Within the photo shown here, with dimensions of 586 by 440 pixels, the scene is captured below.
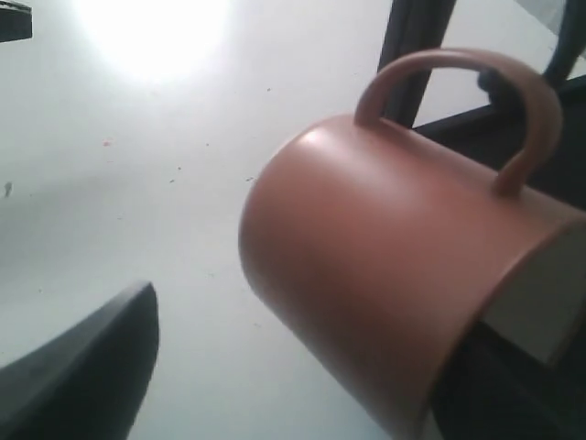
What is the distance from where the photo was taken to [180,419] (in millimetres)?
301

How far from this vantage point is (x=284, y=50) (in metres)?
0.534

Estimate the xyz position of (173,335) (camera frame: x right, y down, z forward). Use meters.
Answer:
(-0.088, 0.100, 0.336)

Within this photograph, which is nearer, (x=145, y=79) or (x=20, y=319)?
(x=20, y=319)

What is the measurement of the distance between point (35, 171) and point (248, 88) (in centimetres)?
22.6

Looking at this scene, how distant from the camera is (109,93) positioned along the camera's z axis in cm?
48.6

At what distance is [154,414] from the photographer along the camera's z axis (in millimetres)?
303

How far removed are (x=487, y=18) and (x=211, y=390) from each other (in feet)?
1.782

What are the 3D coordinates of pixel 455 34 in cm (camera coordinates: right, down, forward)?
(20.2, -20.6, 56.1)

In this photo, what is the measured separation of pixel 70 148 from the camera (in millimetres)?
440

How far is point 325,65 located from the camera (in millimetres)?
519

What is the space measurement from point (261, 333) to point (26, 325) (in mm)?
177

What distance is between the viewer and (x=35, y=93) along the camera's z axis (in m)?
0.485

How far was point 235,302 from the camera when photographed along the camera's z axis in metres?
0.353

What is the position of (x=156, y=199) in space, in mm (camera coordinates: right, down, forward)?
(-123, -2, 409)

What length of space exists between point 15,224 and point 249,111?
0.239m

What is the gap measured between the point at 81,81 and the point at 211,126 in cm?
16.2

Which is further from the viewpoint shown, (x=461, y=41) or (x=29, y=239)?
(x=461, y=41)

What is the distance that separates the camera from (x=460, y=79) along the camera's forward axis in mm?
511

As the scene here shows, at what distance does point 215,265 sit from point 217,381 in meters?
0.093
